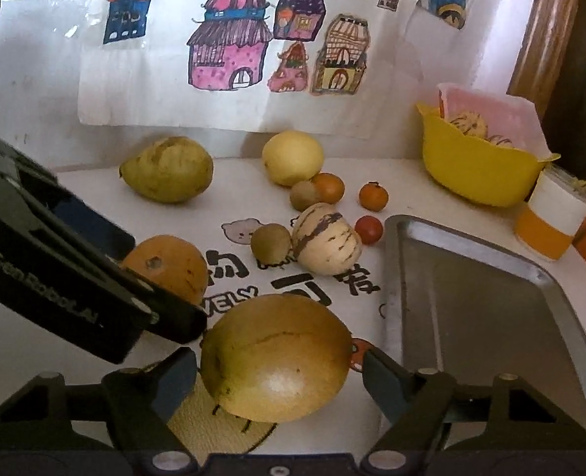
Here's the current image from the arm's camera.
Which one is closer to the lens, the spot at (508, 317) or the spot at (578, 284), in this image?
The spot at (508, 317)

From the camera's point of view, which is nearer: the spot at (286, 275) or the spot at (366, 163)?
The spot at (286, 275)

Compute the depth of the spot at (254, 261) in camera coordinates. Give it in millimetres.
249 mm

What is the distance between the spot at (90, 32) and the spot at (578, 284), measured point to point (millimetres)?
584 mm

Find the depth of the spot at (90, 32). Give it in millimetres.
236 mm

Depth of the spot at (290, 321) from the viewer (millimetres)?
122 mm

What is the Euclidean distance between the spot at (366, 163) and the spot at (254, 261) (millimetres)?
291 mm

